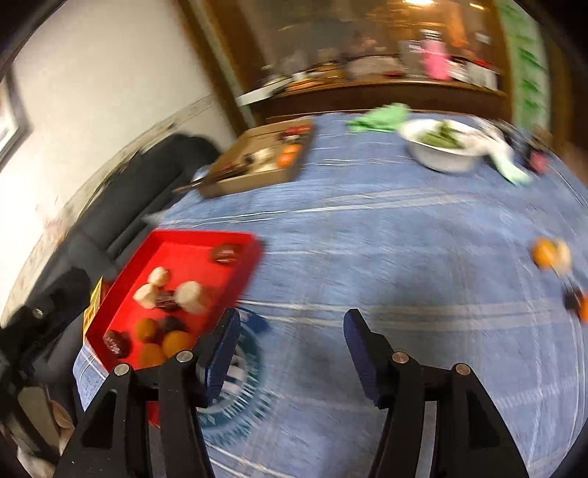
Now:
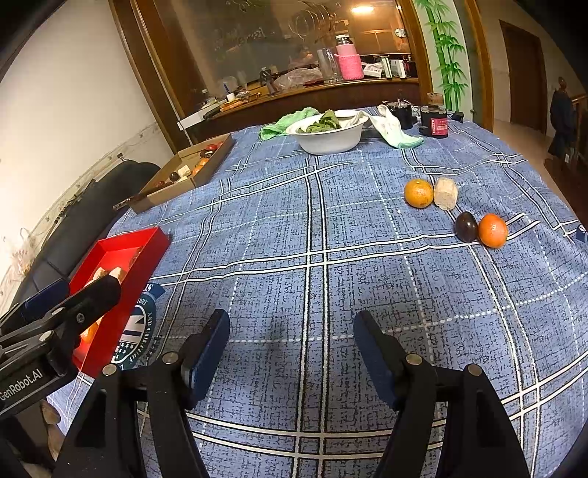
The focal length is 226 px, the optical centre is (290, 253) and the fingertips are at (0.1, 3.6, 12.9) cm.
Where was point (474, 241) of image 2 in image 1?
[575, 316]
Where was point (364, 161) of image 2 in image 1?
[489, 195]
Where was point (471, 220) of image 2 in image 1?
[579, 297]
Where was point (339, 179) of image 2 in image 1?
[474, 215]
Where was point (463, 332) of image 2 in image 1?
out of view
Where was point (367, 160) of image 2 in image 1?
[491, 194]
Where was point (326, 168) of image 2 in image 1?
[455, 194]
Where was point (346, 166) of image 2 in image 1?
[477, 199]
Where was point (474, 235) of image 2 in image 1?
[576, 310]
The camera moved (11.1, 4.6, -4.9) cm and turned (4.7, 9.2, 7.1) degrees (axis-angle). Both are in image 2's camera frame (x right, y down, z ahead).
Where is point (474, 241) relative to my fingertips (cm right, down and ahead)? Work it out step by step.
Same point in image 1: (575, 316)
Lens distortion: too large to triangulate
Depth by eye ≈ 16.1 cm
Right of the camera ≈ 17.5 cm
Down from the camera ≈ -1.1 cm
Offset = (right, down, depth) − fingertips = (17.5, -1.1, 16.1) − (0.1, 3.6, 12.9) = (17.4, -4.7, 3.2) cm
Between the fingers? no
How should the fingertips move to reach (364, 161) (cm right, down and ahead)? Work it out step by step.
Same point in image 1: (489, 195)
Lens distortion: too large to triangulate
Depth by eye ≈ 29.8 cm
Right of the camera ≈ 10.7 cm
Down from the camera ≈ -13.4 cm
Offset = (right, down, depth) − fingertips = (10.7, -13.4, 29.8) − (0.1, 3.6, 12.9) = (10.6, -17.0, 16.9) cm
Between the fingers? no
